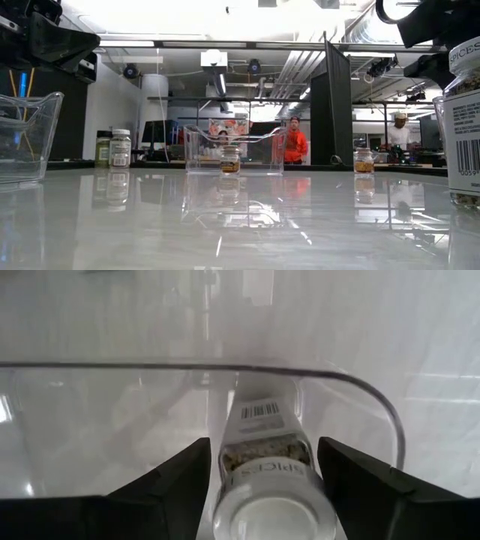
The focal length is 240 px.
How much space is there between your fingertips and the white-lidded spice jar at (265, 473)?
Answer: about 1.0 inches
